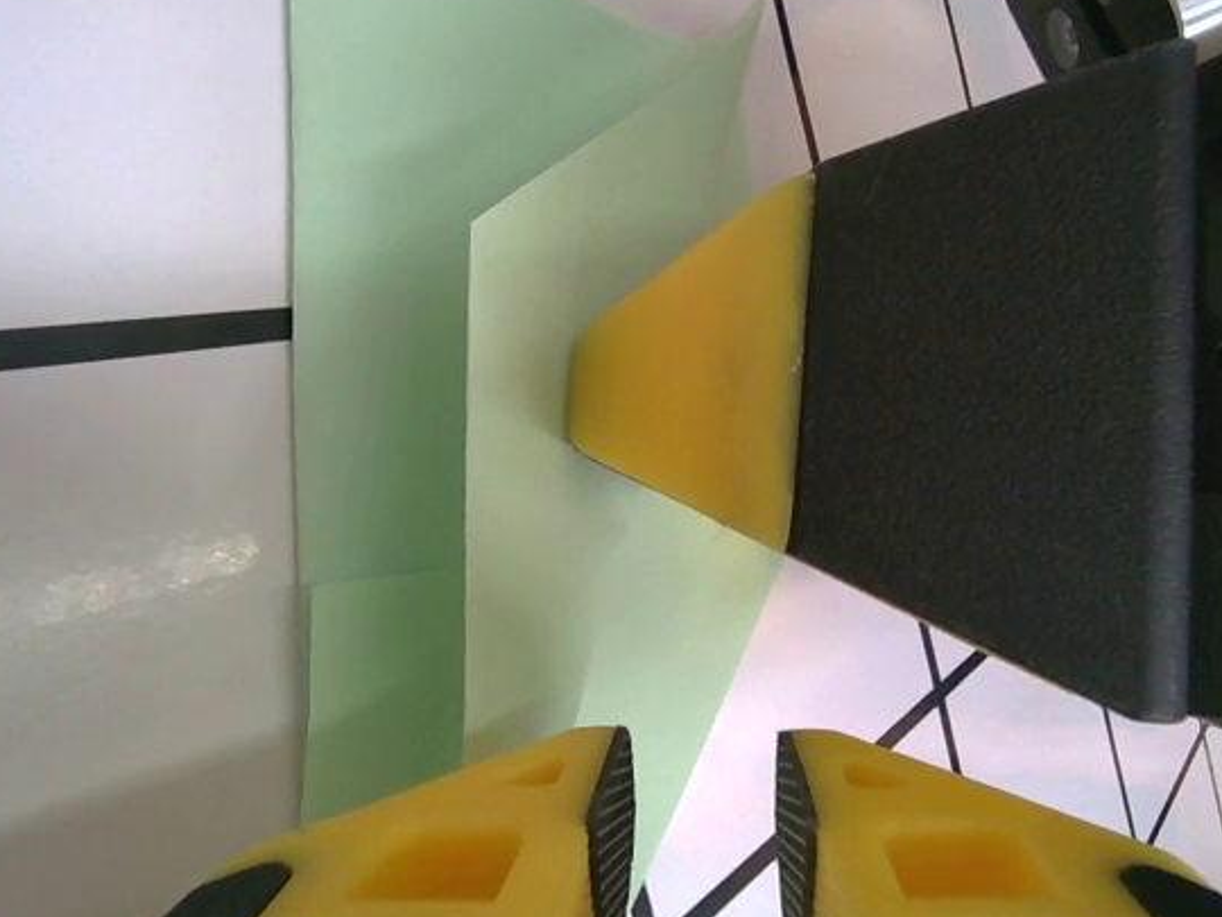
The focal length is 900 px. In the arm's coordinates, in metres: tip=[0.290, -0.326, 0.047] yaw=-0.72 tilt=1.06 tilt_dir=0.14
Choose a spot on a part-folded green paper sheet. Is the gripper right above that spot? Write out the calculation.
Part-folded green paper sheet: at (512, 152)
Spot straight below the gripper: (487, 750)
Offset right in the image ≈ -0.003 m
Offset up in the image ≈ 0.087 m
Image right, in the arm's axes = (cos(yaw), sin(yaw)) = (cos(-0.72), sin(-0.72)) = (0.752, -0.659)
Image up, in the arm's axes = (-sin(yaw), cos(yaw)) = (0.659, 0.752)
Move = offset right × image right + offset up × image up = -0.003 × (0.752, -0.659) + 0.087 × (0.659, 0.752) = (0.055, 0.067) m
Target = tip + move = (0.290, -0.326) + (0.055, 0.067) = (0.345, -0.259) m
Length of the move = √(0.055² + 0.067²) = 0.087 m
Lined up (within 0.02 m)? 0.087 ≥ 0.02, so no
